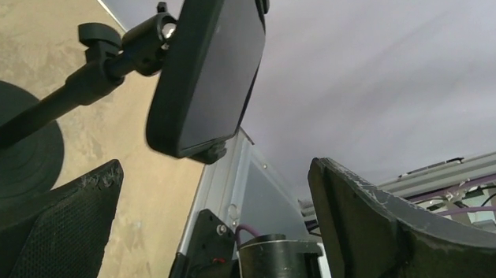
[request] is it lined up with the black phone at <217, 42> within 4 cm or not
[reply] no
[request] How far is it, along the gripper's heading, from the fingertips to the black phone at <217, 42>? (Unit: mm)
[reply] 7 mm
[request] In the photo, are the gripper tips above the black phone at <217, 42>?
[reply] no
